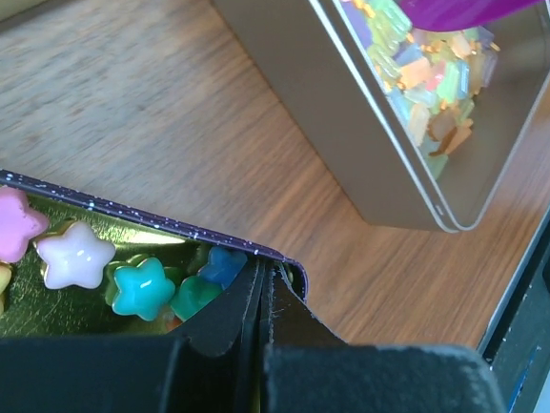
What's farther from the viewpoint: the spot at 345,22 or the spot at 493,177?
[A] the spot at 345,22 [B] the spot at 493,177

[B] the spot at 493,177

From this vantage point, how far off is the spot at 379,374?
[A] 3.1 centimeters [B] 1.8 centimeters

[A] 3.1 centimeters

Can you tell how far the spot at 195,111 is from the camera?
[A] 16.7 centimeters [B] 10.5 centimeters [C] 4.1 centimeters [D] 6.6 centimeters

[A] 16.7 centimeters

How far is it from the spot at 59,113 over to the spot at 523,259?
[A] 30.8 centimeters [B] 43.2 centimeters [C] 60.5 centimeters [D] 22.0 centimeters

[B] 43.2 centimeters

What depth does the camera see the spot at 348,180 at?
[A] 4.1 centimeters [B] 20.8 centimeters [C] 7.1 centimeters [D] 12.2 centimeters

[B] 20.8 centimeters

